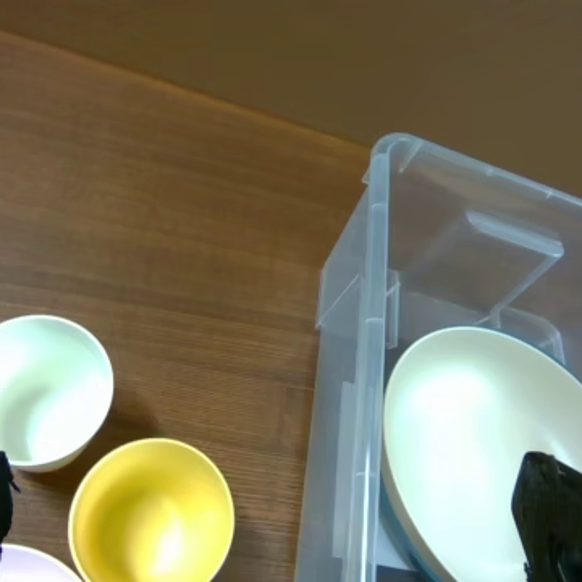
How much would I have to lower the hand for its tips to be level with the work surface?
10.2 in
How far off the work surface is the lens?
13.9 in
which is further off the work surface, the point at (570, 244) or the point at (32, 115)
the point at (570, 244)
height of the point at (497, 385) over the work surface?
0.9 in
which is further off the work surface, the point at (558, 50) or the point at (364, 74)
the point at (558, 50)
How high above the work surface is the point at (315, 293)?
0.0 in
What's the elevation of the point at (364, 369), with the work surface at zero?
4.9 in
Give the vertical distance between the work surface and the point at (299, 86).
1.7 in
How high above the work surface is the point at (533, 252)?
3.6 in
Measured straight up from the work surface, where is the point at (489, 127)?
2.7 in
